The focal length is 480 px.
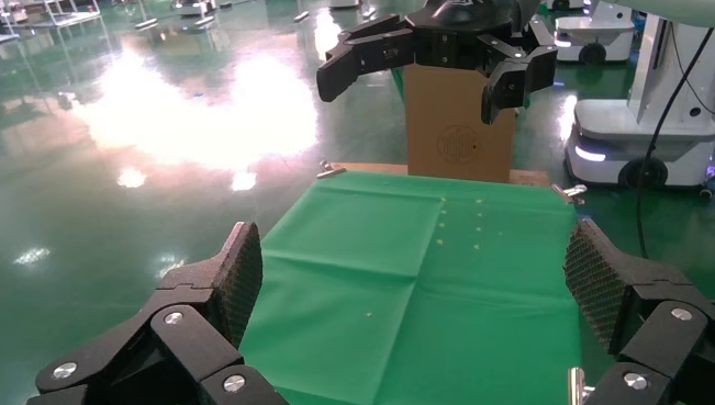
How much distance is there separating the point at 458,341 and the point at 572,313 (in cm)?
19.5

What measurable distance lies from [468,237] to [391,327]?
274mm

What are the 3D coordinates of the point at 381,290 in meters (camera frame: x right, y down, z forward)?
(0.042, 0.147, 0.795)

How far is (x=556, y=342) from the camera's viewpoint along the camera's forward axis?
68.8 centimetres

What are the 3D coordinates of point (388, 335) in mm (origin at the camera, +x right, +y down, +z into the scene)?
(47, 200, 715)

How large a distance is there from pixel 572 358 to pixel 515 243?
0.271 m

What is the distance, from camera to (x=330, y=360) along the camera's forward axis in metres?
0.677

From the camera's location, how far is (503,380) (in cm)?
63.8

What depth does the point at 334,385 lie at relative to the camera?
2.107 ft

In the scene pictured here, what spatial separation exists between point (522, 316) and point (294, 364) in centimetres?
35.5

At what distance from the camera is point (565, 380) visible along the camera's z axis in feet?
2.073

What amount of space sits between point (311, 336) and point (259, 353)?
0.078m

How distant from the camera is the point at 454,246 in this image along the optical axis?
0.887 metres

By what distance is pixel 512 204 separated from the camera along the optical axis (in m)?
0.999

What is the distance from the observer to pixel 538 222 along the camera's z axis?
37.20 inches

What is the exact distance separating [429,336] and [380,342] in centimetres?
7.5

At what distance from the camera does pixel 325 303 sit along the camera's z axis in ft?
2.536

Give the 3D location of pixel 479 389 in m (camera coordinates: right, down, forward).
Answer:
(0.165, 0.251, 0.629)
